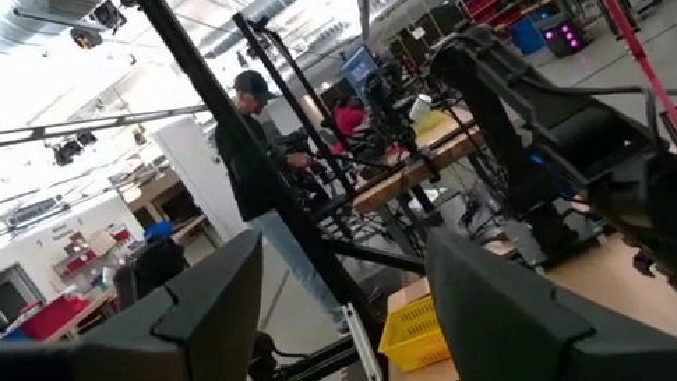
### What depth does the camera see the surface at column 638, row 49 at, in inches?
Close to 28.7 inches.

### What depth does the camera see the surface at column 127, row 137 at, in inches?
Close to 211.2 inches.

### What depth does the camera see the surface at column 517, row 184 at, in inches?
Close to 29.7 inches.

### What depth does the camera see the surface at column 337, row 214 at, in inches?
Close to 89.4 inches.

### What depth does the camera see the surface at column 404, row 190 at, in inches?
Close to 82.2 inches.

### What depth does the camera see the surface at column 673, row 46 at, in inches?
Close to 166.1 inches.

